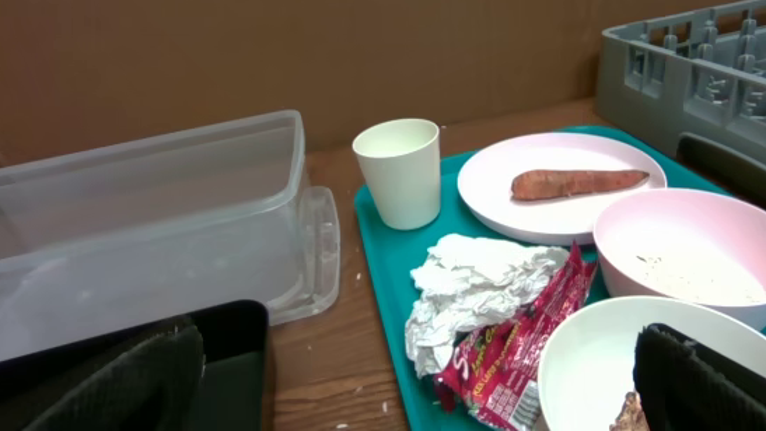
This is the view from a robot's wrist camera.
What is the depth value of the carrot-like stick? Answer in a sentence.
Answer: The carrot-like stick sits about 40.9 cm away.
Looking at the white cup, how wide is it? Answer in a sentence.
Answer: My estimate is 6.4 cm.
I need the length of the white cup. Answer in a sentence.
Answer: My estimate is 9.8 cm.
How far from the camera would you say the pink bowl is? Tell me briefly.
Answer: 34.0 cm.
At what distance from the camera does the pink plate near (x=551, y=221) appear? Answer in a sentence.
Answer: It's roughly 39.3 cm from the lens.
